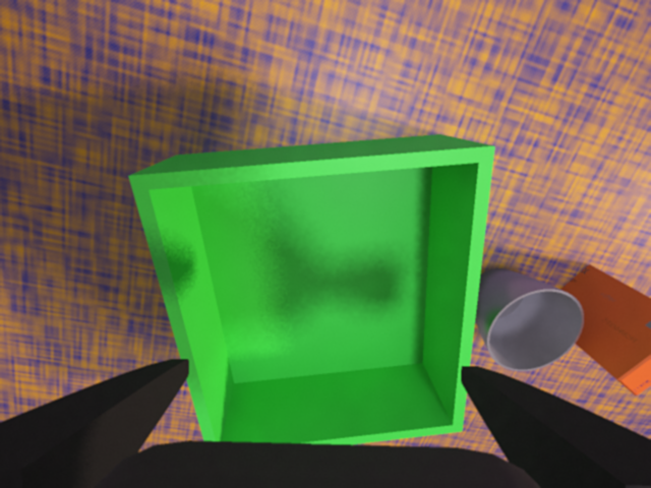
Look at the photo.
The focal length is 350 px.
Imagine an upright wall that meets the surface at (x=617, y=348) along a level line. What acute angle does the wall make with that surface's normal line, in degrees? 90
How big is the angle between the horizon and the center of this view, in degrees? 67
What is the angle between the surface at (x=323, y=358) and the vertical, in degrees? 90
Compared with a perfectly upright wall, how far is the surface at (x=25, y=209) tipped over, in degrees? 90
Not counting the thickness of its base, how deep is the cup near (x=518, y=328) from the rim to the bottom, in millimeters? 33
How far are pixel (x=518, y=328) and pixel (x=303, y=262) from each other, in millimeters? 122
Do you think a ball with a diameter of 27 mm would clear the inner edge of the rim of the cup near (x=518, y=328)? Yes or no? yes
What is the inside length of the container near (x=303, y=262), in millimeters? 123
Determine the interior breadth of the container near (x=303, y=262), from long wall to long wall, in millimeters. 110
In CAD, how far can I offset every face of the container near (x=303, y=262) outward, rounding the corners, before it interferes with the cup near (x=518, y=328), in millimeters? 13
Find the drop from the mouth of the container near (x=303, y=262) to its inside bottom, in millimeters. 43
